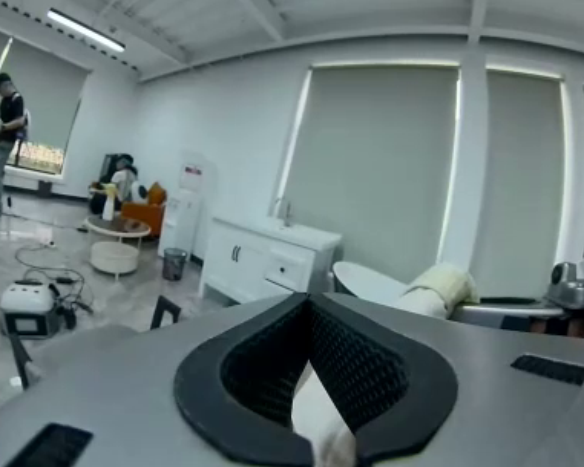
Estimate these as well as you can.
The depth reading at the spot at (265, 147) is 228 cm.
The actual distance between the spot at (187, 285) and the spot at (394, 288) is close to 179 cm.
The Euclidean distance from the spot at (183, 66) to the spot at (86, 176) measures 281 cm.
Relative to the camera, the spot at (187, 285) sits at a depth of 215 cm.
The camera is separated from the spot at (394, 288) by 158 cm.
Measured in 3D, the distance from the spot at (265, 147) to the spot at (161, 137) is 210 cm.
